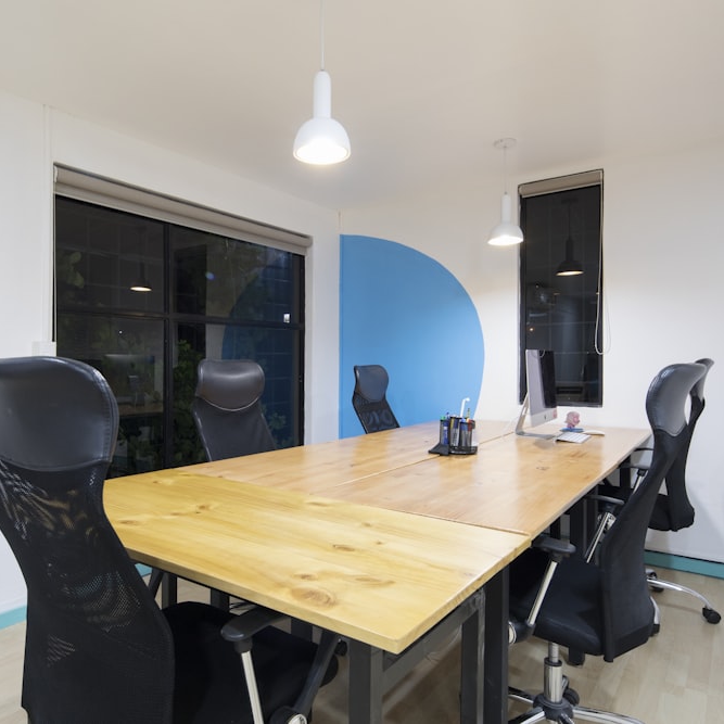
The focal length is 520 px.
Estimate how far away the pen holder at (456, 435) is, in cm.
249.4
